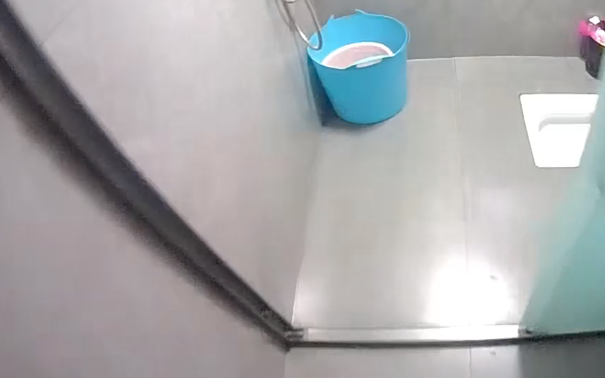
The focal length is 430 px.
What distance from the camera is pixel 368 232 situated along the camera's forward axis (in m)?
1.469

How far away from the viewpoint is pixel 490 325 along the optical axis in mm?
1180

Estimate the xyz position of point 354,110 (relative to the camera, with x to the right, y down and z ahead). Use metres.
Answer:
(0.211, -0.328, 1.768)

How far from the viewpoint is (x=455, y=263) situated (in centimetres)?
134.1

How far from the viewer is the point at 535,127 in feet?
5.173

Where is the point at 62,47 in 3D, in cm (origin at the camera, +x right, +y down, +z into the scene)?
(-39.4, -23.0, 58.8)

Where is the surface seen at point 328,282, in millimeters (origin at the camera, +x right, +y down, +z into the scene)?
(83, 312, 1418)

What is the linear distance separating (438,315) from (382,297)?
0.189 m

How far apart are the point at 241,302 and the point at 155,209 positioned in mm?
398

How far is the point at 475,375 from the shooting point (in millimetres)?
1111

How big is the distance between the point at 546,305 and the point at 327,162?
104.8 cm

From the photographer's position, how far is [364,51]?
1661 millimetres

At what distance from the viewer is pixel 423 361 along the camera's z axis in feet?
3.895

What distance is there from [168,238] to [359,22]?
50.50 inches

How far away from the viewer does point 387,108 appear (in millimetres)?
1771

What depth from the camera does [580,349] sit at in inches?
40.55
